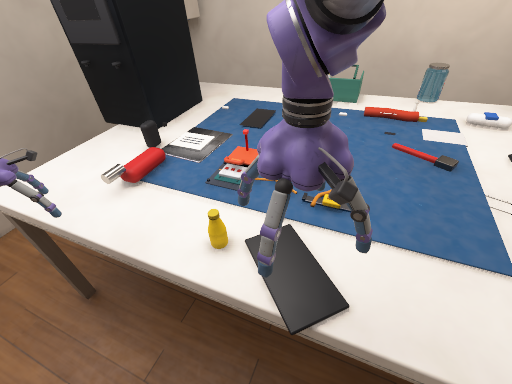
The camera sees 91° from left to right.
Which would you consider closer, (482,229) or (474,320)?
(474,320)

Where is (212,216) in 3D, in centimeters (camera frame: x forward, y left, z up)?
(68.9, 11.9, -6.7)

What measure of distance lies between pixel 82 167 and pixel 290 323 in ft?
3.76

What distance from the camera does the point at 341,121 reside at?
1.39 m

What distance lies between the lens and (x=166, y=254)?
75.9 centimetres

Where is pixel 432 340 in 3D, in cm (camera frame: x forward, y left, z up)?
(54.3, -37.9, -31.9)

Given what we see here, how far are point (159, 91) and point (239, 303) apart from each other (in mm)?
1239

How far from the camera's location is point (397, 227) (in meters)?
0.78

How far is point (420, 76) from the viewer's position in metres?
2.01

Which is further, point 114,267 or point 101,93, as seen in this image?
point 114,267

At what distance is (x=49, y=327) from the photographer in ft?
4.45

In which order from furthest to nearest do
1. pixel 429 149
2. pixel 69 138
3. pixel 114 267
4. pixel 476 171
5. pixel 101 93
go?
pixel 69 138 → pixel 114 267 → pixel 101 93 → pixel 429 149 → pixel 476 171

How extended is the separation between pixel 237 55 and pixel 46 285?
241.1cm

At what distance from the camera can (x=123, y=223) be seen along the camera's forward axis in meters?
0.87

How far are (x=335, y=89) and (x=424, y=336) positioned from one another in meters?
1.42

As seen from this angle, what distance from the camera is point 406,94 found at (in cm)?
212.6

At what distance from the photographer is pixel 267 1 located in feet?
6.96

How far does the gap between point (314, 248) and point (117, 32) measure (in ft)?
4.18

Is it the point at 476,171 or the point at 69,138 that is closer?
the point at 476,171

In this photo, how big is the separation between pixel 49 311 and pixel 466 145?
7.556 ft

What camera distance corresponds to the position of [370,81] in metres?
2.17

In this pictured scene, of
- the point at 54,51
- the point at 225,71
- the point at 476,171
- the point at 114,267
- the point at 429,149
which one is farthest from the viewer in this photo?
the point at 225,71

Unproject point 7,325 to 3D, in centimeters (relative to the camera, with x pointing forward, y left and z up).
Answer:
(137.9, 135.6, -72.9)
